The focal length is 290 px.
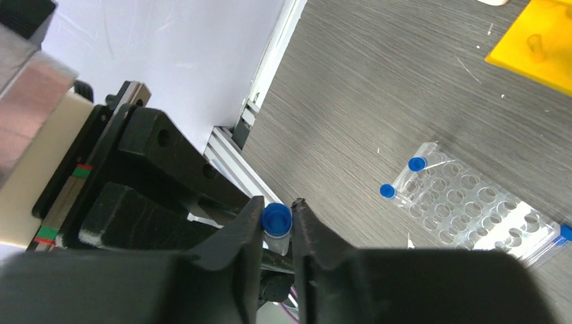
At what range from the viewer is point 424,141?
0.335 meters

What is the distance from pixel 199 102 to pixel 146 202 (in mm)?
459

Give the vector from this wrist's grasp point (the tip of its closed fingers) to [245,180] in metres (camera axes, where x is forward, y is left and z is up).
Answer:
(0.402, 0.066, -0.010)

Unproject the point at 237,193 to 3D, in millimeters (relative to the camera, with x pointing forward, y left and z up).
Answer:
(161, 25, -15)

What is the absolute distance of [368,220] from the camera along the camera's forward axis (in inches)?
15.36

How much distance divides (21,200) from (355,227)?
36.5 centimetres

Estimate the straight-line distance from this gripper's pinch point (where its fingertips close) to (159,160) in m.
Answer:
0.059

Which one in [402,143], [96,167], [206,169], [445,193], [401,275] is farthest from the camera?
[402,143]

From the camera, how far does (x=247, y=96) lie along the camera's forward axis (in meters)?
0.576

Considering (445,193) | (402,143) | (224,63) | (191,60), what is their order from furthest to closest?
(224,63) → (191,60) → (402,143) → (445,193)

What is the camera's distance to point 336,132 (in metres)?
0.412

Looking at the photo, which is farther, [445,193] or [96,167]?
[445,193]

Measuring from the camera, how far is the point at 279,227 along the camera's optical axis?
0.395 feet

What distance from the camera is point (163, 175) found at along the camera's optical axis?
128 mm

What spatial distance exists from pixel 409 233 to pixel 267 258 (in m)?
0.257

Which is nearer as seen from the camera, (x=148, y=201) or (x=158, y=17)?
(x=148, y=201)

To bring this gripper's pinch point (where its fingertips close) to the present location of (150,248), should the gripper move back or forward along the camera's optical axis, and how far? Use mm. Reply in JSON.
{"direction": "back", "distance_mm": 32}

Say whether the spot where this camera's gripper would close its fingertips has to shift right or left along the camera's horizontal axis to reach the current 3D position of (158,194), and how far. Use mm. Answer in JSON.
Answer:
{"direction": "left", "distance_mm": 57}

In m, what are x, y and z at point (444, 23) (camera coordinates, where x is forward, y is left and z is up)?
(0.310, -0.175, 0.153)

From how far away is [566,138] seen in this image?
255 mm

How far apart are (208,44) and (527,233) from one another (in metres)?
0.482

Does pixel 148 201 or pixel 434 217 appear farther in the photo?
pixel 434 217

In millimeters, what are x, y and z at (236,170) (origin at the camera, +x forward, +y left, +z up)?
(569, 90, -9)

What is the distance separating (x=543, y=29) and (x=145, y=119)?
1.063 ft

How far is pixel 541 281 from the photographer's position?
0.894 feet

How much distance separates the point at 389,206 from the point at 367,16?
0.243 m

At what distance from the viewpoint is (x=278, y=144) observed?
49.2 cm
